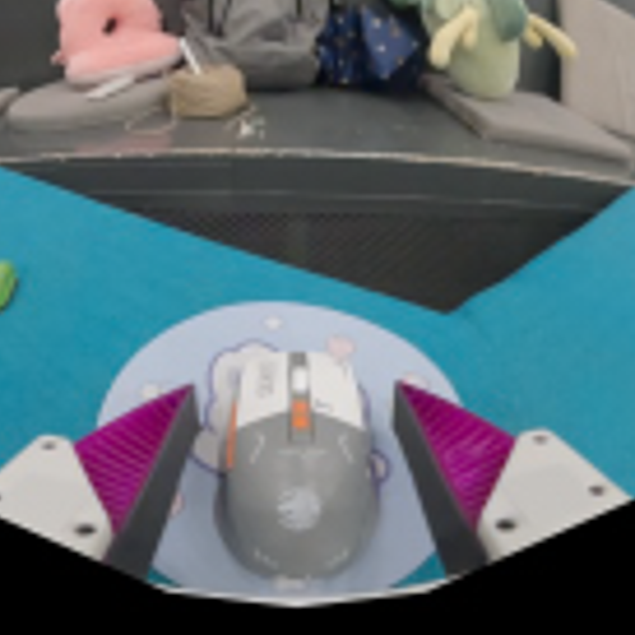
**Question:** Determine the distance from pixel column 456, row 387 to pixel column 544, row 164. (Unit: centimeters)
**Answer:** 54.8

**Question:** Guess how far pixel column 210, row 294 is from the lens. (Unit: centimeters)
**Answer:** 29.2

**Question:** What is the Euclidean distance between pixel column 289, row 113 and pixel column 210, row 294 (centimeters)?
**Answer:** 53.2

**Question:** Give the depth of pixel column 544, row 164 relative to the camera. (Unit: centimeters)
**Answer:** 58.7

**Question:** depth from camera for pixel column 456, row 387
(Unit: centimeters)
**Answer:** 24.3

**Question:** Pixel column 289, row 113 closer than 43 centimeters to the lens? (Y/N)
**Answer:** N

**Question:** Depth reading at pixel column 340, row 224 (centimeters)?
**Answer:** 60.0

